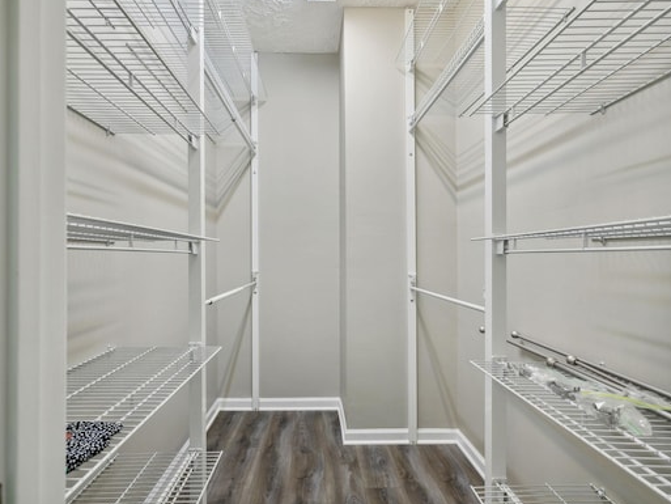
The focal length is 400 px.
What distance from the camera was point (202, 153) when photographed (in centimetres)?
151

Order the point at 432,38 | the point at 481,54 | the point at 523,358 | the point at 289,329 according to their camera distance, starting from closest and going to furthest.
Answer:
the point at 523,358 < the point at 481,54 < the point at 432,38 < the point at 289,329

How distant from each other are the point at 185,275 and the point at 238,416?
1.16 m

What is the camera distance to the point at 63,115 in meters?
0.43

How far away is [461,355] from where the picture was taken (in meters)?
2.24

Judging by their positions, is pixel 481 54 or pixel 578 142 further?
pixel 481 54

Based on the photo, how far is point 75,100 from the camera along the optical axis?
1192 millimetres

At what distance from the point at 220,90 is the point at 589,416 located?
5.44 feet

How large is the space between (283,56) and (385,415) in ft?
8.11

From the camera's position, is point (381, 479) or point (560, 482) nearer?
point (560, 482)

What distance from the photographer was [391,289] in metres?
2.35

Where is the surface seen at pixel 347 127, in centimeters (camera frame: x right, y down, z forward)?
(7, -73, 232)

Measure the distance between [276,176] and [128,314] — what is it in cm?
158

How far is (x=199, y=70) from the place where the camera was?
1.44 meters

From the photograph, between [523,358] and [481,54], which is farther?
[481,54]

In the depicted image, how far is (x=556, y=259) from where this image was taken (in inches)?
52.2

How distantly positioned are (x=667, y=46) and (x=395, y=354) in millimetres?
1869

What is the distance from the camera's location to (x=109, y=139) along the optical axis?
139cm

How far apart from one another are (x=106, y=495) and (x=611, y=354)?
5.08 feet

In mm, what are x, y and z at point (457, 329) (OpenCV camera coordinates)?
(707, 444, 2292)

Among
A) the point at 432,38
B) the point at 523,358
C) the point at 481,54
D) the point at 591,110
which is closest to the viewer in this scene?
the point at 591,110

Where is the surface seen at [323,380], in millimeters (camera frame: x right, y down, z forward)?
(-76, 902, 2857)

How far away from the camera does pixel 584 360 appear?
1164mm
